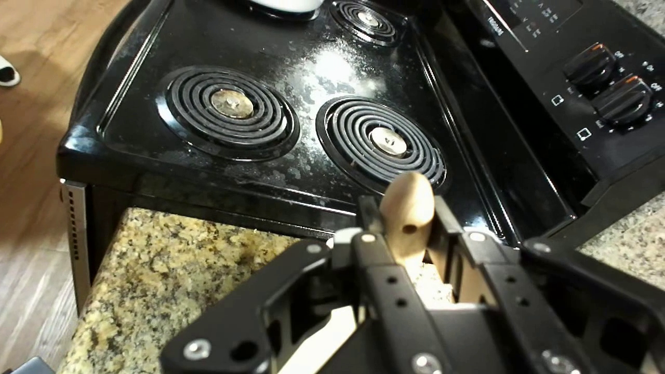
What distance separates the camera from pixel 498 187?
0.597 meters

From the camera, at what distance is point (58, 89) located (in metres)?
1.568

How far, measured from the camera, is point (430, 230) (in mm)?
156

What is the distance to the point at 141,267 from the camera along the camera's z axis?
0.374m

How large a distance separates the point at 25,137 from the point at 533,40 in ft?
5.298

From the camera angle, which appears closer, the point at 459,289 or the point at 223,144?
the point at 459,289

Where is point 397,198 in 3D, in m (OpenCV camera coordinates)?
(0.026, 0.004, 0.159)

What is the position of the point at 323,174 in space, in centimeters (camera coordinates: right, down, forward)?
(-1.5, -1.7, 48.9)

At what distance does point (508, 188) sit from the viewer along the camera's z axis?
22.96 inches

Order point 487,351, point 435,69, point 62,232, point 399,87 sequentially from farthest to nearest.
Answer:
point 62,232 > point 435,69 > point 399,87 > point 487,351

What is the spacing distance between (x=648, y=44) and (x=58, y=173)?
660 mm

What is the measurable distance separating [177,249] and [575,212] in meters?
0.482

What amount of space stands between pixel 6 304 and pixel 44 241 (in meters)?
0.203

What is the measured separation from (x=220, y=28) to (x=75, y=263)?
0.413m

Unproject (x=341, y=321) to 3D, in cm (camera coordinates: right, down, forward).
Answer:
(0.7, 13.9, 39.4)

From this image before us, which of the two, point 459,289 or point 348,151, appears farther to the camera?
point 348,151

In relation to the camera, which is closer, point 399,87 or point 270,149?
point 270,149

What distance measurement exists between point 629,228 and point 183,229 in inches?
22.15

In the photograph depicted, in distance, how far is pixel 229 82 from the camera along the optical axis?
52.1 centimetres

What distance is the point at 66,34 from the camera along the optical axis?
1.818 metres

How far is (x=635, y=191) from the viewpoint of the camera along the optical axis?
18.00 inches

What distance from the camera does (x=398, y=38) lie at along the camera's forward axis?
0.907 m

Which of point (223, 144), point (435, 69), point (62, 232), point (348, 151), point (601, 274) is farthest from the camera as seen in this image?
point (62, 232)
